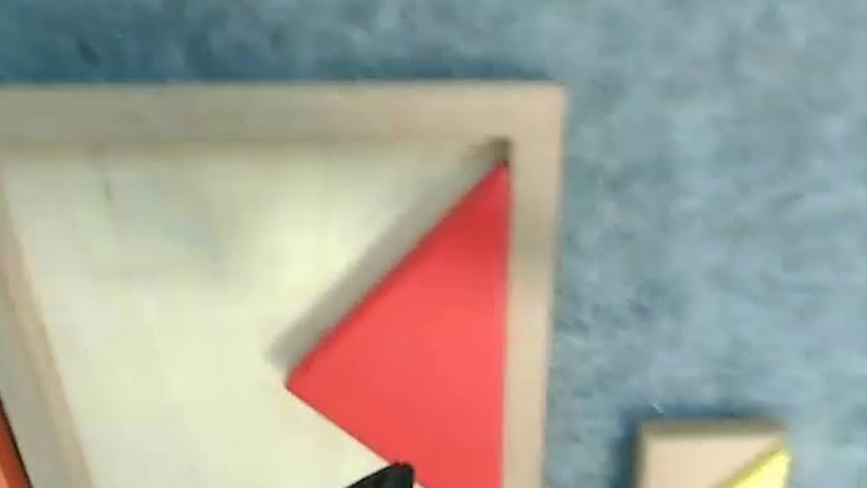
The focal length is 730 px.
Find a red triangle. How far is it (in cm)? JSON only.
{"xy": [407, 373], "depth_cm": 16.2}
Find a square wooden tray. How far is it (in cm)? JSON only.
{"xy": [159, 242], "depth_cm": 15.3}
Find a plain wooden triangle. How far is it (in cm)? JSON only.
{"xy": [686, 461], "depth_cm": 17.6}
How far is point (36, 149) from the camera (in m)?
0.143
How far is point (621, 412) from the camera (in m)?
0.180
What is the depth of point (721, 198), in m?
0.155
